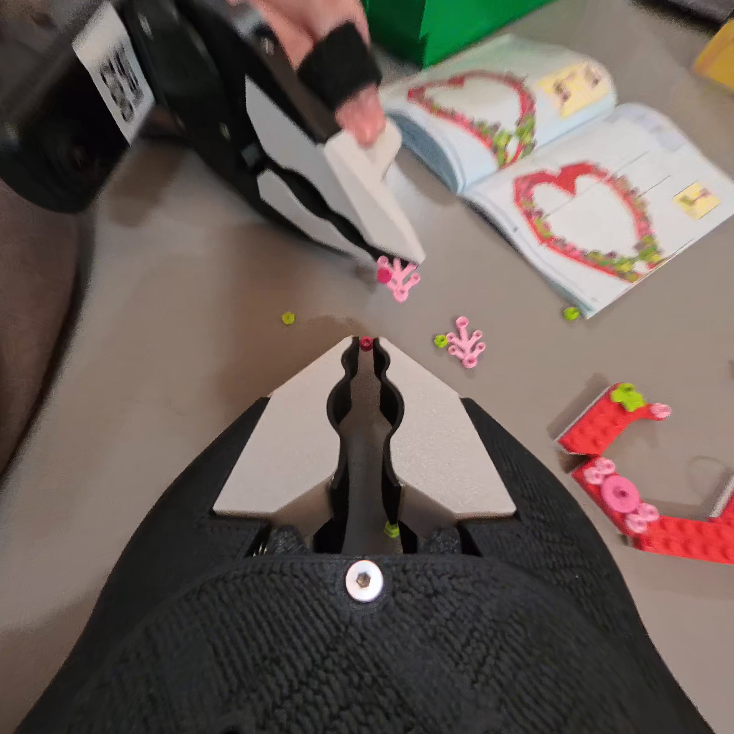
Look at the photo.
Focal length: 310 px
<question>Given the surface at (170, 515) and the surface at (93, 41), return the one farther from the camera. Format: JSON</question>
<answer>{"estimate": "surface at (93, 41)"}</answer>
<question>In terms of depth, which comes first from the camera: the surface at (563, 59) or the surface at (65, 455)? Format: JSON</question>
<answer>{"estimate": "surface at (65, 455)"}</answer>
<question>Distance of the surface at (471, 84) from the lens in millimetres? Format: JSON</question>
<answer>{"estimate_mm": 241}</answer>
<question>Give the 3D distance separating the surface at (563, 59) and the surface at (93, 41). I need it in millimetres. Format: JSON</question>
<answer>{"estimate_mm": 326}</answer>
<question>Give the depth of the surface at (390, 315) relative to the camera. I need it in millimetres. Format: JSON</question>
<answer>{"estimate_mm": 190}</answer>
